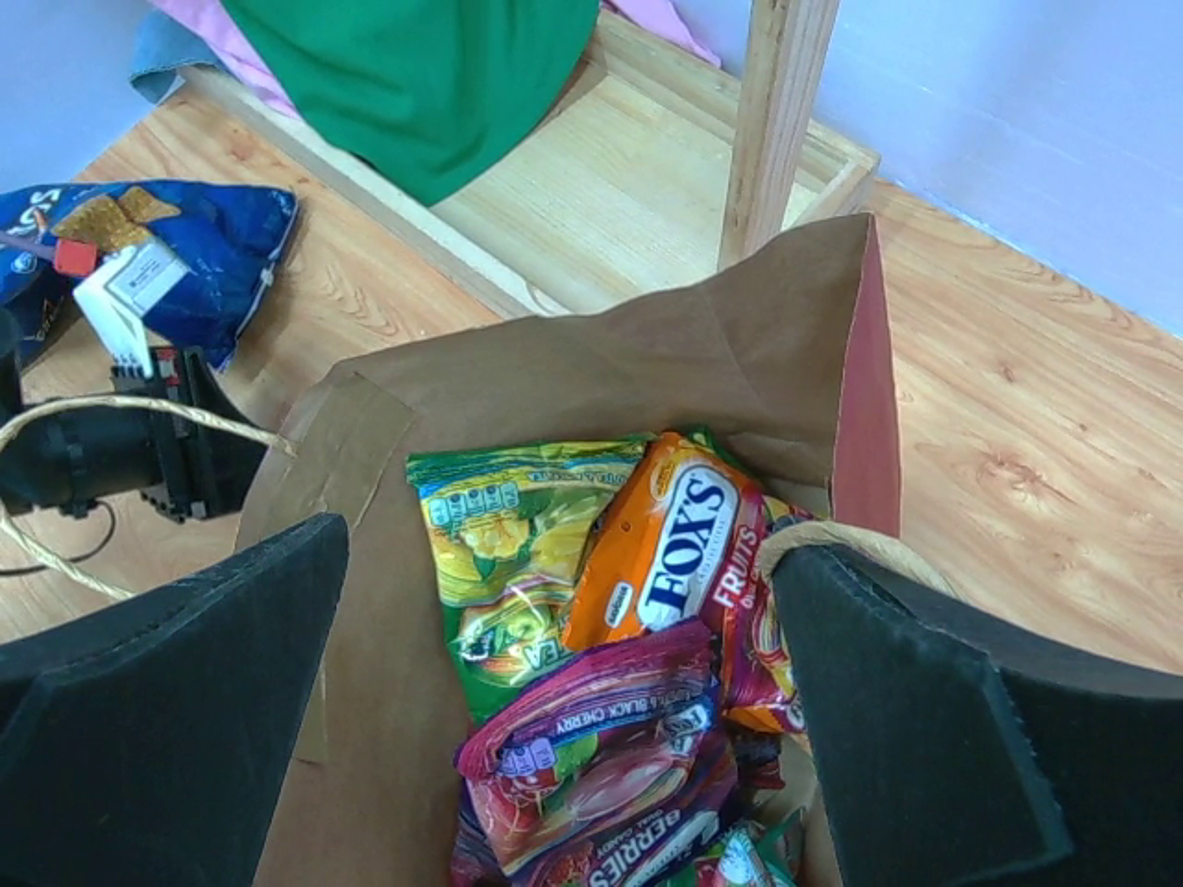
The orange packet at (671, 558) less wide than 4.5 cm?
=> no
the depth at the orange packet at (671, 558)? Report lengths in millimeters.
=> Looks like 348 mm.
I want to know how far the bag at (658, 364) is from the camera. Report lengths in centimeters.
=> About 29.8 cm from the camera.
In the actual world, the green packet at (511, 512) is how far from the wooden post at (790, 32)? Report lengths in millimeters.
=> That's roughly 235 mm.
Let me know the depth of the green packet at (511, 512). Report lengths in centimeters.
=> 33.1 cm.
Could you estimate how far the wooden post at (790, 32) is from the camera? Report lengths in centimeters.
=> That's 29.0 cm.
